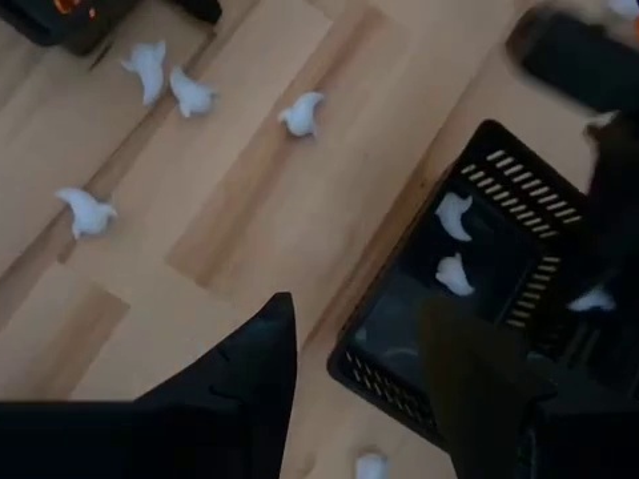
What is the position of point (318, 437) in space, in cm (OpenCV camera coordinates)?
(0.0, 11.8, 25.5)

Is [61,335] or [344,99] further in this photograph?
[344,99]

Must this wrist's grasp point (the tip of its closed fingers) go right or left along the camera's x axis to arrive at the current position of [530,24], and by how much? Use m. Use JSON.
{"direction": "right", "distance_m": 0.054}

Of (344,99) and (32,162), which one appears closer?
(32,162)

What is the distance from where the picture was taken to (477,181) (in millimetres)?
262

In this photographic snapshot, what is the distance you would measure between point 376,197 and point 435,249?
50mm

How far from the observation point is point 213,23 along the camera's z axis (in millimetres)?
248

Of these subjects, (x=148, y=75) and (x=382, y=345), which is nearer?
(x=148, y=75)

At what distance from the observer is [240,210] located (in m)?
0.252

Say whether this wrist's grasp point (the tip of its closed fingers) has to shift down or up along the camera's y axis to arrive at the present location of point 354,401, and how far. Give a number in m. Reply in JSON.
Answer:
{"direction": "down", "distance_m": 0.078}

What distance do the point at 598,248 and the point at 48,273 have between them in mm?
264

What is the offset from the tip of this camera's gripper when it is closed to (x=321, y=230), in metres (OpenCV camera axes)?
(-0.011, -0.025, 0.151)

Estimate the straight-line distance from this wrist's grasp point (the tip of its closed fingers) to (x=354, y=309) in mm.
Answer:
156

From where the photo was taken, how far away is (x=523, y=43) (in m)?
0.132

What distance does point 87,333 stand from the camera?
23.3cm

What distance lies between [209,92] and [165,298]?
4.70 inches

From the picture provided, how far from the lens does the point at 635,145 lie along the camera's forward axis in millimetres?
142

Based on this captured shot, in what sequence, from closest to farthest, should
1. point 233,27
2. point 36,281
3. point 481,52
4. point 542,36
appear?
point 542,36 → point 36,281 → point 233,27 → point 481,52

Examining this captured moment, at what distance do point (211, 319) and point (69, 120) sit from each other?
134 mm

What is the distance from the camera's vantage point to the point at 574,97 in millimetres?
130

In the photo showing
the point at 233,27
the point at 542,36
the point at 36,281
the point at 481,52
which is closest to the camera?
the point at 542,36

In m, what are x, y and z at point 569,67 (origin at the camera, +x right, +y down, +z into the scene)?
(0.074, -0.051, 0.126)

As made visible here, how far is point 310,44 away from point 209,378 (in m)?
0.244

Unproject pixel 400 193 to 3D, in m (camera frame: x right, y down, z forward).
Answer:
(0.051, -0.029, 0.272)

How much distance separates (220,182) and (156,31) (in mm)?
93

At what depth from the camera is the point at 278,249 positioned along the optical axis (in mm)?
255

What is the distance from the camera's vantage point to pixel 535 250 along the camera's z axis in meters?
0.282
